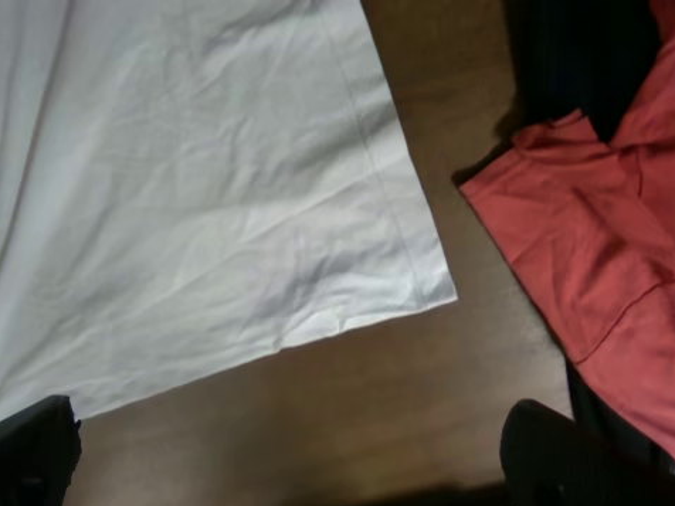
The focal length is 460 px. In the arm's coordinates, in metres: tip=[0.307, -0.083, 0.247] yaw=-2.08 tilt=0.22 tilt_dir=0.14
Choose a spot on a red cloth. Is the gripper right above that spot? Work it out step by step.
Red cloth: pixel (616, 220)
Going straight down, the gripper lands at: (337, 214)
Error right in the picture ~ 0.174 m
Error up in the picture ~ 0.007 m
Picture right, in the arm's axes = (cos(yaw), sin(yaw)) = (cos(-2.08), sin(-2.08)) = (-0.487, -0.873)
Picture up, in the arm's axes = (-sin(yaw), cos(yaw)) = (0.873, -0.487)
Move = error right * picture right + error up * picture up = 0.174 * (-0.487, -0.873) + 0.007 * (0.873, -0.487) = (-0.079, -0.155) m
Goal = tip + move = (0.307, -0.083) + (-0.079, -0.155) = (0.228, -0.238) m
Distance to move = sqrt((-0.079)**2 + (-0.155)**2) = 0.174 m
Lined up (within 0.02 m)? 0.174 >= 0.02, so no
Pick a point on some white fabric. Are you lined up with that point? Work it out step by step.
White fabric: pixel (134, 211)
Going straight down, the gripper lands at: (337, 214)
Error right in the picture ~ -0.160 m
Error up in the picture ~ -0.003 m
Picture right, in the arm's axes = (cos(yaw), sin(yaw)) = (cos(-2.08), sin(-2.08)) = (-0.487, -0.873)
Picture up, in the arm's axes = (-sin(yaw), cos(yaw)) = (0.873, -0.487)
Move = error right * picture right + error up * picture up = -0.160 * (-0.487, -0.873) + (-0.003) * (0.873, -0.487) = (0.075, 0.141) m
Goal = tip + move = (0.307, -0.083) + (0.075, 0.141) = (0.382, 0.058) m
Distance to move = sqrt(0.075**2 + 0.141**2) = 0.160 m
Lined up (within 0.02 m)? 0.160 >= 0.02, so no
